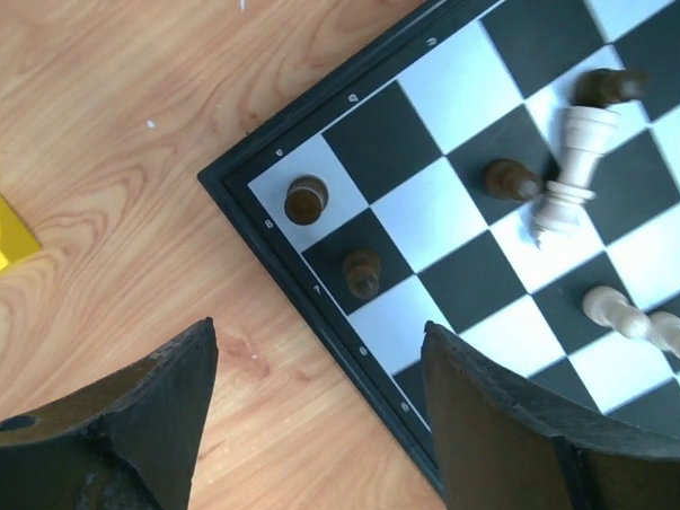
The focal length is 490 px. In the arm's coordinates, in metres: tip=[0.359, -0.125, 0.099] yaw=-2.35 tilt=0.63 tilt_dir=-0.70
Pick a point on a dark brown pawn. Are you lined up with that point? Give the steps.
Dark brown pawn: pixel (306, 198)
Going straight down, the gripper lands at: (327, 278)
Gap right in the picture ≈ -0.007 m
Gap up in the picture ≈ 0.037 m
Picture right, in the arm's axes = (cos(yaw), sin(yaw)) = (cos(-2.35), sin(-2.35)) = (-0.703, -0.711)
Picture up, in the arm's axes = (-sin(yaw), cos(yaw)) = (0.711, -0.703)
Move = gap right · picture right + gap up · picture up = -0.007 · (-0.703, -0.711) + 0.037 · (0.711, -0.703) = (0.031, -0.021) m
New position = tip + move = (0.359, -0.125) + (0.031, -0.021) = (0.390, -0.146) m
Length of the move = √(0.031² + (-0.021)²) = 0.037 m
Lined up (within 0.02 m)? 0.037 ≥ 0.02, so no
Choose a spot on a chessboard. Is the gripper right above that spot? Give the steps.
Chessboard: pixel (446, 102)
Going straight down, the gripper lands at: (327, 278)
Gap right in the picture ≈ 0.044 m
Gap up in the picture ≈ 0.072 m
Picture right, in the arm's axes = (cos(yaw), sin(yaw)) = (cos(-2.35), sin(-2.35)) = (-0.703, -0.711)
Picture up, in the arm's axes = (-sin(yaw), cos(yaw)) = (0.711, -0.703)
Move = gap right · picture right + gap up · picture up = 0.044 · (-0.703, -0.711) + 0.072 · (0.711, -0.703) = (0.020, -0.082) m
New position = tip + move = (0.359, -0.125) + (0.020, -0.082) = (0.379, -0.207) m
Length of the move = √(0.020² + (-0.082)²) = 0.084 m
Lined up (within 0.02 m)? 0.084 ≥ 0.02, so no
